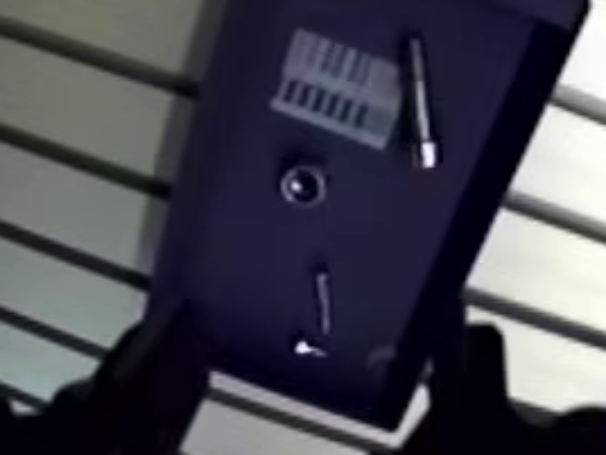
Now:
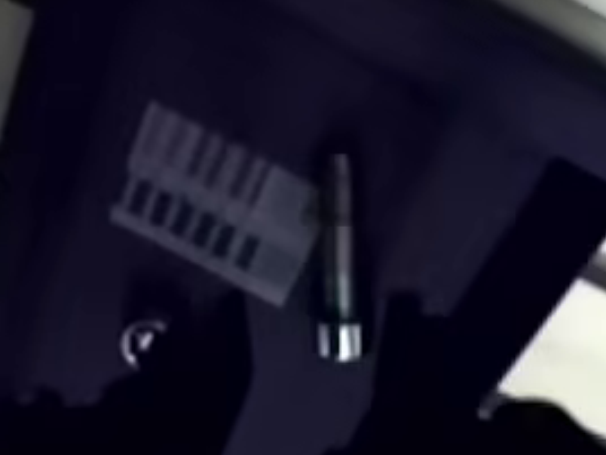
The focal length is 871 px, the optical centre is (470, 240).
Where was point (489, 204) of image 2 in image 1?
[502, 64]
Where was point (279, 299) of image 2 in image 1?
[381, 144]
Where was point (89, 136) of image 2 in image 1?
[258, 56]
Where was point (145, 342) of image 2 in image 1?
[296, 186]
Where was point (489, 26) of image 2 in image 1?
out of view
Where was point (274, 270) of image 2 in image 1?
[377, 124]
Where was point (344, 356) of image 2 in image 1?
[428, 163]
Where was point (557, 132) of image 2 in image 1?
[534, 4]
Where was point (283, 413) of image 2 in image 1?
[388, 228]
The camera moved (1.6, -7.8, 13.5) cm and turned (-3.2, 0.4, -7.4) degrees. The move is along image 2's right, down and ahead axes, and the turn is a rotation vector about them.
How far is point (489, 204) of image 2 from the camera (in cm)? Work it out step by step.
Same point in image 1: (502, 64)
Lens distortion: small
Without the rotation = (502, 64) rotated by (3.2, -0.4, 7.4) degrees = (522, 18)
Shift in y = 18 - 204 = -186 px
Pixels from centre = 18 - 240 = -222 px
Depth = (focal length * move down - pixels from centre * move ahead) / shift = (871 * (-7.8) - (-222) * 13.5) / (-186) = (-6793.8 - (-2997)) / (-186) = -3796.8 / (-186) = 20.4 cm
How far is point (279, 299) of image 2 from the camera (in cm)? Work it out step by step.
Same point in image 1: (381, 144)
Lens distortion: small
Without the rotation = (381, 144) rotated by (3.2, -0.4, 7.4) degrees = (391, 83)
Shift in y = 83 - 299 = -216 px
Pixels from centre = 83 - 240 = -157 px
Depth = (focal length * move down - pixels from centre * move ahead) / shift = (871 * (-7.8) - (-157) * 13.5) / (-216) = (-6793.8 - (-2119.5)) / (-216) = -4674.3 / (-216) = 21.6 cm
